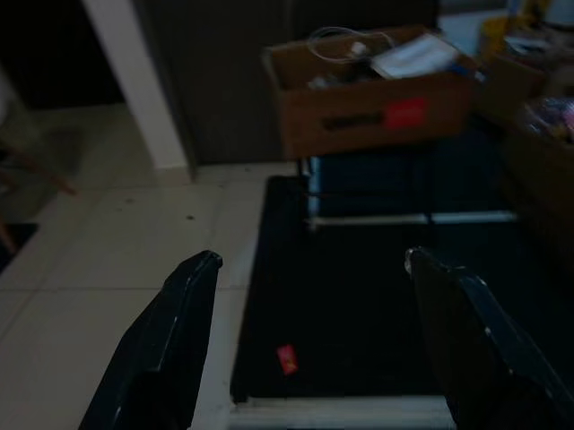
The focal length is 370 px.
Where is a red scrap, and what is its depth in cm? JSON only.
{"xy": [288, 357], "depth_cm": 92.1}
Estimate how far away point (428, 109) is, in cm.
85.6
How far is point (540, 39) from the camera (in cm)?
133.4
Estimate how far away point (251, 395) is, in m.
0.87
